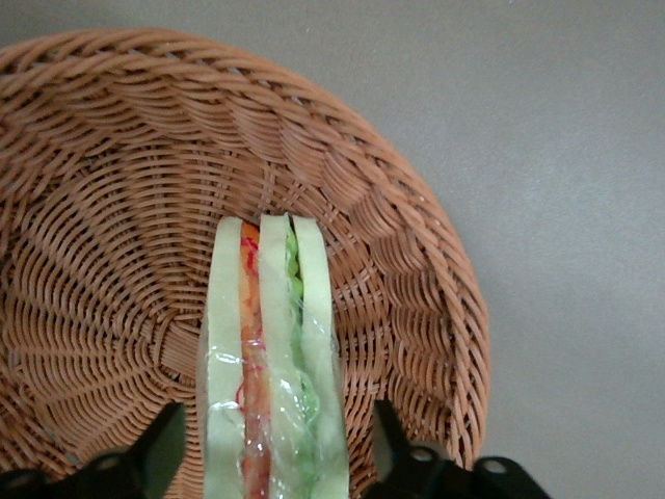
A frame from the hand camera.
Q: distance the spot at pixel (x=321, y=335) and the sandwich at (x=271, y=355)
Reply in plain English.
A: Approximately 21 mm.
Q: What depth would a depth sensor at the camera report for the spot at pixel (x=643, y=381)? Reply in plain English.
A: It's 226 mm away.
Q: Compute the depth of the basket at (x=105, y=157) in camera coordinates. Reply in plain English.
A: That's 197 mm.
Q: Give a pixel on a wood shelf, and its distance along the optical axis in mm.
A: I can't tell, because I don't see any wood shelf.
